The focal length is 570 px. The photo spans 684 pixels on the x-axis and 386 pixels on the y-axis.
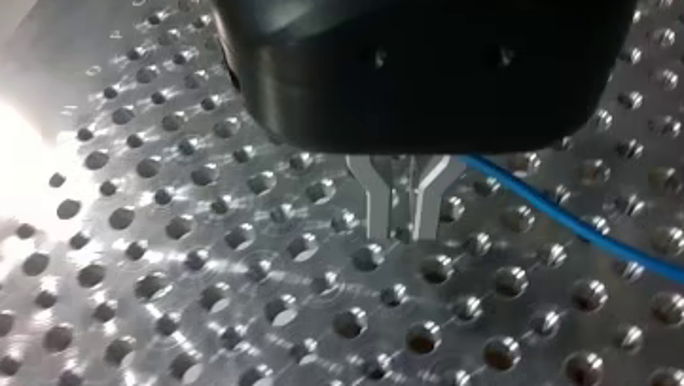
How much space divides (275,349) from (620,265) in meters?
0.096

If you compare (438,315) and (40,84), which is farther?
(40,84)

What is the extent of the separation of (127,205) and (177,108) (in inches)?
1.63

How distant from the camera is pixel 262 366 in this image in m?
0.154

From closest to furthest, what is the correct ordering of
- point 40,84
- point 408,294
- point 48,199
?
point 408,294 < point 48,199 < point 40,84

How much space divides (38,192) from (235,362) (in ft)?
0.317

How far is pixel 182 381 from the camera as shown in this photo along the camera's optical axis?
0.155m

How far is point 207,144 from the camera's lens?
7.85 inches

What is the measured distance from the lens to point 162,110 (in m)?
0.211

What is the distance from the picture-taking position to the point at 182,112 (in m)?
0.209

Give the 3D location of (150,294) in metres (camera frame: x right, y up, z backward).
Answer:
(-0.056, -0.030, -0.171)

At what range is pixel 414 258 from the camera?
6.49 inches

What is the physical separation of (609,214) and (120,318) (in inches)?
5.65

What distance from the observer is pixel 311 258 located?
17.0 cm

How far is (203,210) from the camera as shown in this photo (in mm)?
184

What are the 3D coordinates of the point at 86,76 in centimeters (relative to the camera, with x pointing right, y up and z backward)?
(-9.9, 4.5, -22.7)

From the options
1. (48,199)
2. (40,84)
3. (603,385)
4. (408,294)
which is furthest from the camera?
(40,84)

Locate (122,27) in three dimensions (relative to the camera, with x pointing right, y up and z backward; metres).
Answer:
(-0.090, 0.068, -0.240)

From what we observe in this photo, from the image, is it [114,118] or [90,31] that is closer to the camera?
[114,118]

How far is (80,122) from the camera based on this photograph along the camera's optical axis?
214 mm

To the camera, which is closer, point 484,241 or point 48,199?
point 484,241

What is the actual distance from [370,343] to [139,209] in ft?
0.290
